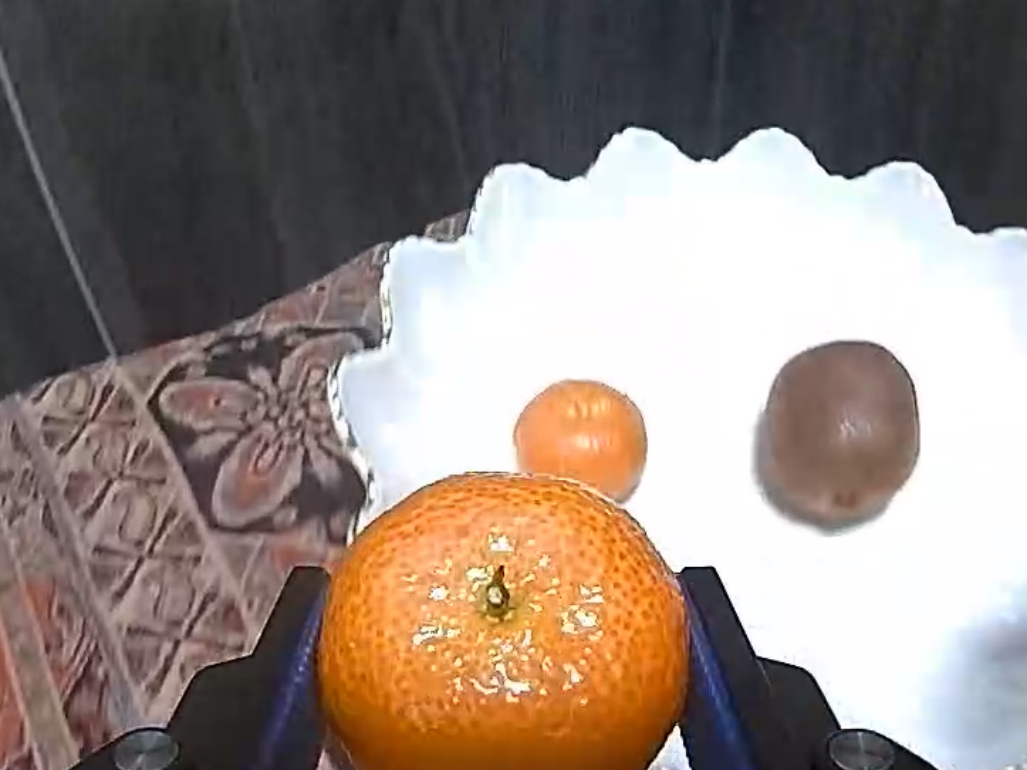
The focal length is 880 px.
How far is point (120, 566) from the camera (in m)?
0.293
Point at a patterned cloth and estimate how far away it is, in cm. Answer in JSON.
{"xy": [33, 590], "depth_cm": 28.4}
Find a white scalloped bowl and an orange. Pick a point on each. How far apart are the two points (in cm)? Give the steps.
White scalloped bowl: at (949, 621), depth ~ 25.8 cm
Orange: at (499, 667), depth ~ 8.7 cm
Offset in the image plane ~ 16.1 cm
Depth offset = 25.8 - 8.7 = 17.1 cm
Total distance = sqrt(offset in the image plane**2 + depth offset**2) = sqrt(16.1**2 + 17.1**2) = 23.5 cm
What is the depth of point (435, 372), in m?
0.300
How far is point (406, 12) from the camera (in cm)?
43.1
